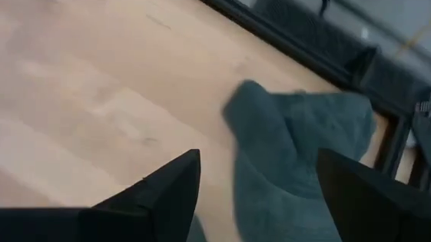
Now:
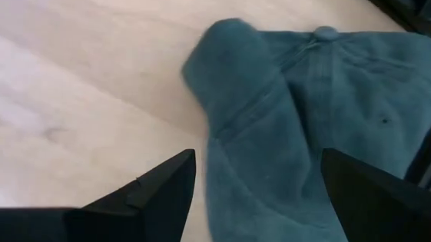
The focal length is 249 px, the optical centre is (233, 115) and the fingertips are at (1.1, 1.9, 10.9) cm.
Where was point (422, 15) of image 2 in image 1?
[352, 85]
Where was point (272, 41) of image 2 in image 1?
[272, 95]
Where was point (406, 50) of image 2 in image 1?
[344, 100]
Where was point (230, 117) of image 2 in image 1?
[249, 136]
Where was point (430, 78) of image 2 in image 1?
[357, 111]
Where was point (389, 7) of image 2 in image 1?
[334, 82]
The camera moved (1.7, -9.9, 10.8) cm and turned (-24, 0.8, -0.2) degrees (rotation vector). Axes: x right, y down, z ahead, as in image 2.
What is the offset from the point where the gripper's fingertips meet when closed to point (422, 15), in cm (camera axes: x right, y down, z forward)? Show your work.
Same point in image 1: (352, 85)
Lens distortion: small
With the camera's turn undone = (352, 85) rotated by (24, -0.8, 0.2) degrees = (366, -33)
Disparity in x = 366 − 422 = -56 px
Pixels from centre = 366 − 233 = 133 px
Depth = (focal length × move right − pixels from centre × move ahead) ÷ disparity = (249 × 1.7 − 133 × 10.8) ÷ (-56) = (423.3 − 1436.4) ÷ (-56) = -1013.1 ÷ (-56) = 18.1 cm
Right of the camera ≈ 13.9 cm
Down from the camera ≈ -7.4 cm
Offset = (right, down, depth) − fingertips = (13.9, -7.4, 18.1) − (1.1, 1.9, 10.9) = (12.8, -9.3, 7.2) cm
Is that point where the fingertips would close? no
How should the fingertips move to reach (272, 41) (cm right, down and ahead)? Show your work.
Same point in image 1: (272, 95)
Lens distortion: small
With the camera's turn undone = (272, 95) rotated by (24, -0.8, 0.2) degrees = (274, -20)
Disparity in y = -20 − 41 = -61 px
Pixels from centre = -20 − 115 = -135 px
Depth = (focal length × move down − pixels from centre × move ahead) ÷ disparity = (249 × (-9.9) − (-135) × 10.8) ÷ (-61) = (-2465.1 − (-1458)) ÷ (-61) = -1007.1 ÷ (-61) = 16.5 cm
Right of the camera = (x − centre x) × depth ÷ focal length = (272 − 233) × 16.5 ÷ 249 = 2.6 cm
Down from the camera = (y − centre y) × depth ÷ focal length = (41 − 115) × 16.5 ÷ 249 = -4.9 cm
Offset = (right, down, depth) − fingertips = (2.6, -4.9, 16.5) − (1.1, 1.9, 10.9) = (1.5, -6.8, 5.6) cm
Is that point where the fingertips would close? no
